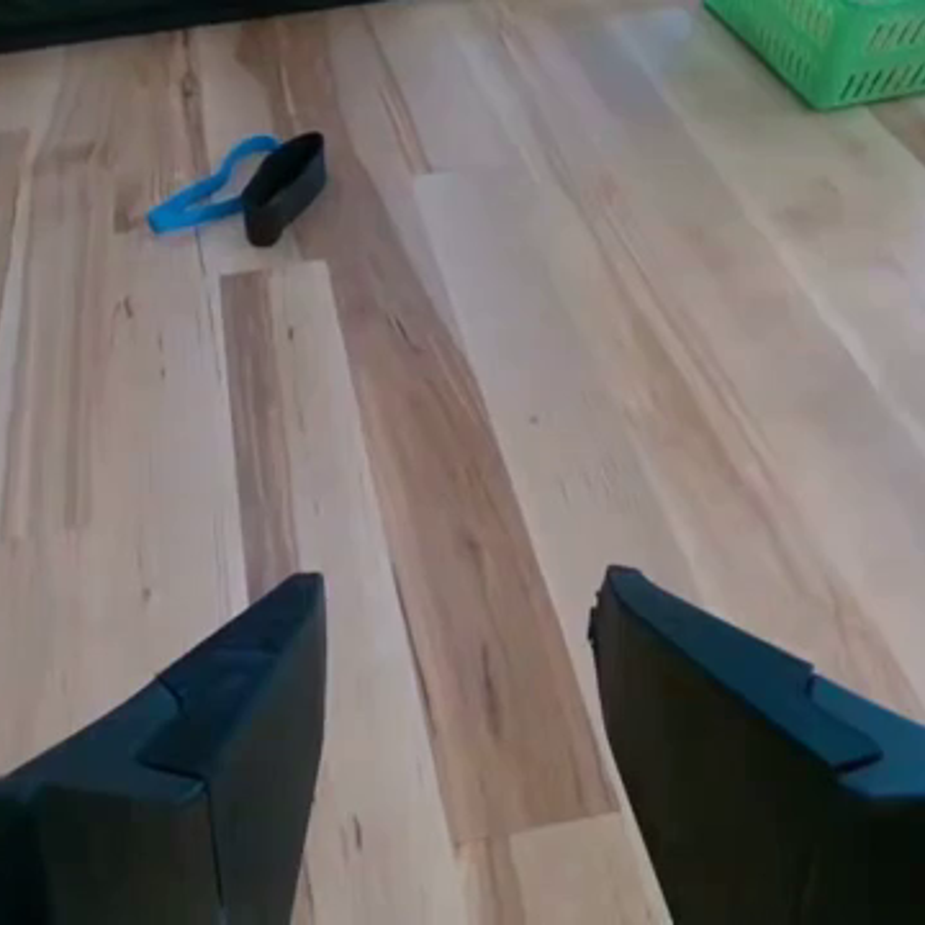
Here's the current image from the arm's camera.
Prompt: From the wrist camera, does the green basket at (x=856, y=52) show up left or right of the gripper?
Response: That's right.

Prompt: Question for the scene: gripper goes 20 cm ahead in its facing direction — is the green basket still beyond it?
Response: Yes.

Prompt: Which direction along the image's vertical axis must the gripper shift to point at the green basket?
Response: Should be up.

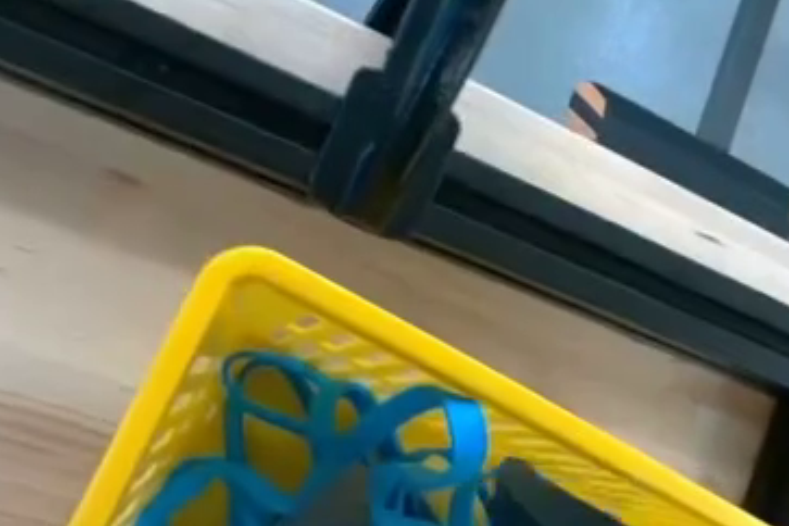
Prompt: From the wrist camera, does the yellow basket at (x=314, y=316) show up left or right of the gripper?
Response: That's left.

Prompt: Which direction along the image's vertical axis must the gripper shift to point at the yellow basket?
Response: Should be up.

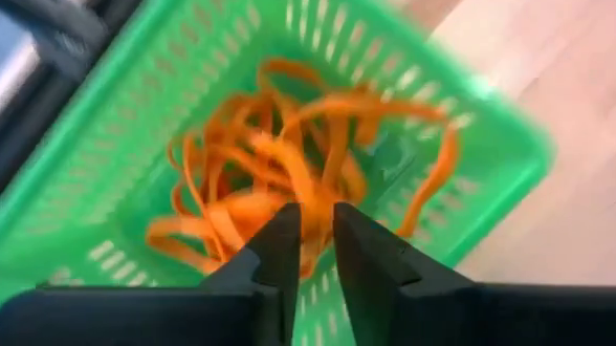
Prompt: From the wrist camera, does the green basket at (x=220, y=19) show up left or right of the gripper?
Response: That's left.

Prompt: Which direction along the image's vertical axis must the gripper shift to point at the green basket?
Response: Should be up.

